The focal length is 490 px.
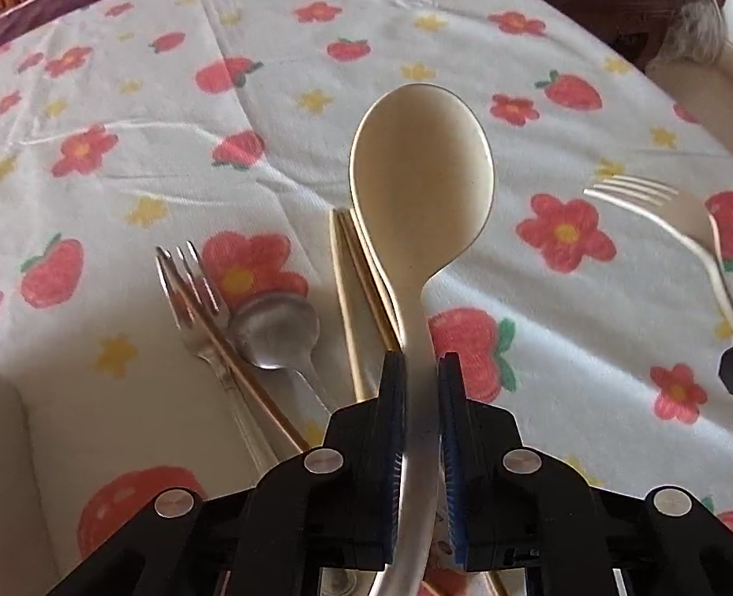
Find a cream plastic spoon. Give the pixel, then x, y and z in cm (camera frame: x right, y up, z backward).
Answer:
[420, 184], at (1.6, 3.5, -14.5)

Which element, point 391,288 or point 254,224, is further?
point 254,224

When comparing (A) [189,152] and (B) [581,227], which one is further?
(A) [189,152]

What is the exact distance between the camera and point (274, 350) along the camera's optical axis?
22.2 centimetres

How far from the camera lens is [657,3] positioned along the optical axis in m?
0.842

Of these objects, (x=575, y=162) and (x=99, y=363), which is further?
(x=575, y=162)

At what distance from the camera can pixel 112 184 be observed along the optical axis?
0.928 feet

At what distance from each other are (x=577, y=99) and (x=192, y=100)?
0.290 m

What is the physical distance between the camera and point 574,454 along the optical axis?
193 mm

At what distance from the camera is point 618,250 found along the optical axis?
24.6 centimetres

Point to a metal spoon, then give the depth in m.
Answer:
(275,334), 0.226 m

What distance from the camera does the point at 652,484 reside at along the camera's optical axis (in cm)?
18.1

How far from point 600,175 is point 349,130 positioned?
165mm

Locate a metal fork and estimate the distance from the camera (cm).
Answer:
[200, 341], 22.6 cm

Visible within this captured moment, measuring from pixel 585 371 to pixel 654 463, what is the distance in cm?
5.7

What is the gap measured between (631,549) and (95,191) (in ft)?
1.081

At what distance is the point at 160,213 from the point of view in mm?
268

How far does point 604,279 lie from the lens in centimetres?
23.8

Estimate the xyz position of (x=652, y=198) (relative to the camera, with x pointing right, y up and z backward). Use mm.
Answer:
(86, 29, -125)

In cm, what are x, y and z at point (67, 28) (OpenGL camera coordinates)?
(-35.7, 29.1, -41.7)
